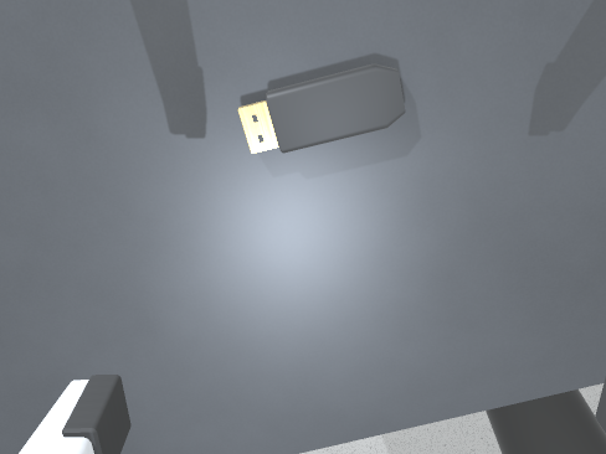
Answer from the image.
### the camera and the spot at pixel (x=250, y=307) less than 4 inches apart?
no

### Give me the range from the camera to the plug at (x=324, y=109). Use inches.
6.4

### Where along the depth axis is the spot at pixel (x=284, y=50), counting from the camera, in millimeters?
162

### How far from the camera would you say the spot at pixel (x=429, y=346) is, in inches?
8.0

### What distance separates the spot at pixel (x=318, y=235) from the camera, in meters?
0.186

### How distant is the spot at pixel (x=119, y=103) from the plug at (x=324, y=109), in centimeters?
6.2

